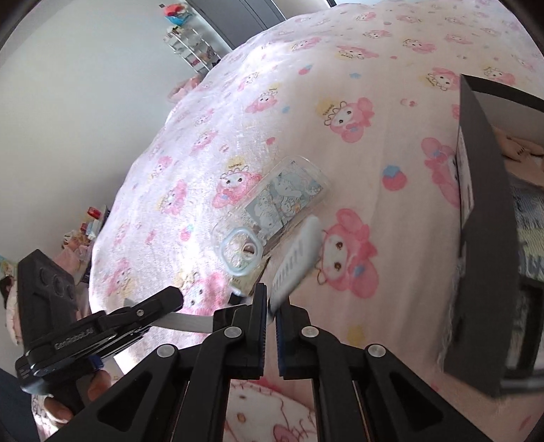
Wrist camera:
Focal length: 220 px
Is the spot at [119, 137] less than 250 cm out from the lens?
yes
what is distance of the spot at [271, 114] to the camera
37.8 cm
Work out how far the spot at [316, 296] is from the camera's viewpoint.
20.2 cm
